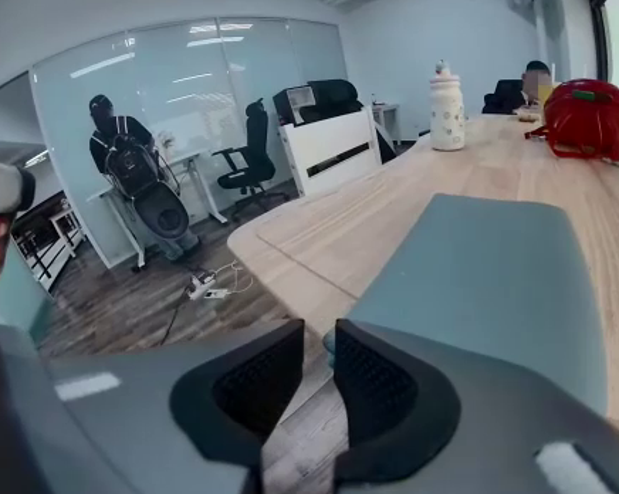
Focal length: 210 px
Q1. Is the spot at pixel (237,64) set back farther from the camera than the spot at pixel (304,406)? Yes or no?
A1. Yes

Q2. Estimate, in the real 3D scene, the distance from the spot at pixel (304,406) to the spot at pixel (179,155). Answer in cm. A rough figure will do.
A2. That's roughly 257 cm.

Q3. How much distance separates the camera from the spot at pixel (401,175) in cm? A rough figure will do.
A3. I'd say 33 cm.

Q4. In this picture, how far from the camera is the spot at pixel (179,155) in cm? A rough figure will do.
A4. Estimated at 210 cm.

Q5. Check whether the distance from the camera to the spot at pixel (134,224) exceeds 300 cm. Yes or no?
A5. No

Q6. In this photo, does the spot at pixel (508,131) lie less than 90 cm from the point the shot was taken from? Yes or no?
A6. Yes

